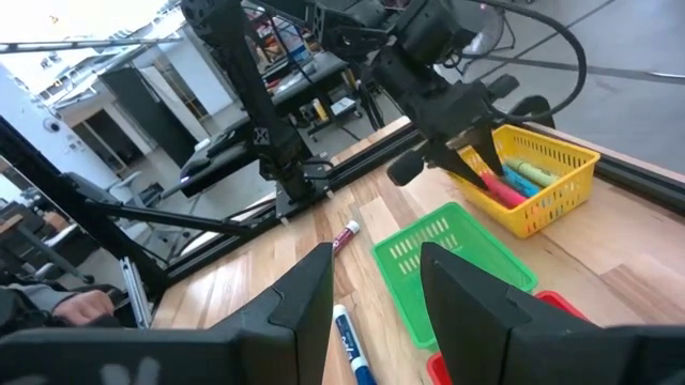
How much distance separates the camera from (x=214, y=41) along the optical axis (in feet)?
1.65

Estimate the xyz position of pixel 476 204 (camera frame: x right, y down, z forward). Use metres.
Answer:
(0.174, 0.014, 0.452)

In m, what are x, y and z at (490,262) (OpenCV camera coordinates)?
(0.149, 0.070, 0.350)

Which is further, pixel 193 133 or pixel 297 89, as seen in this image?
pixel 193 133

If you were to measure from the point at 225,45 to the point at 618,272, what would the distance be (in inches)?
21.65

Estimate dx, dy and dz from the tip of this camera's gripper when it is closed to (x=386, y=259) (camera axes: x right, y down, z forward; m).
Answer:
(0.040, 0.058, 0.298)

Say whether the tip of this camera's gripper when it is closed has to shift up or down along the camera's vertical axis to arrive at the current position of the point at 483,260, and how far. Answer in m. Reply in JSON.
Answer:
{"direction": "down", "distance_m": 0.053}

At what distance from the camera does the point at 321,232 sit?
0.60m

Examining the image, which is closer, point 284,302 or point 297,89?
point 284,302

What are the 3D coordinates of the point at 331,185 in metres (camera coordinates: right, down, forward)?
(-0.025, -0.017, 0.697)

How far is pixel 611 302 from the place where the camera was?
285 mm

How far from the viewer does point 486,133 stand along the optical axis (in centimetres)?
40.7

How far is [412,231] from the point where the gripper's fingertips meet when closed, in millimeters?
305

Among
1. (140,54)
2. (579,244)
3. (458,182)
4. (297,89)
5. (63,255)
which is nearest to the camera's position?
(579,244)

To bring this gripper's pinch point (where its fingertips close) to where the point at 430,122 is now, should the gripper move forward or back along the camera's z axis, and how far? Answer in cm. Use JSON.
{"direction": "forward", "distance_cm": 26.1}

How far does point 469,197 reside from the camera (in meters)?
0.45

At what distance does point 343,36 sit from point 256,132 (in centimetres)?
27.8

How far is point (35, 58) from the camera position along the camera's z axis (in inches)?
143.06

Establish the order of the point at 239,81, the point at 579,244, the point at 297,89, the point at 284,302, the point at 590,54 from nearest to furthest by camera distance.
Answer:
the point at 284,302
the point at 579,244
the point at 239,81
the point at 297,89
the point at 590,54

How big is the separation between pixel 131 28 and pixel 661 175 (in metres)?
4.99

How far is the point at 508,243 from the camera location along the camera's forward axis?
1.264 ft

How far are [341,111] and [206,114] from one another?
78.99 inches

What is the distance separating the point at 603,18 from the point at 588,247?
3.27 meters

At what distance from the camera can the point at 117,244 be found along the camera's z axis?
26.39 inches

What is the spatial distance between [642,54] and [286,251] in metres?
2.56

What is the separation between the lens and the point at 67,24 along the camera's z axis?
12.122 ft

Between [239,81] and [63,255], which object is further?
[63,255]
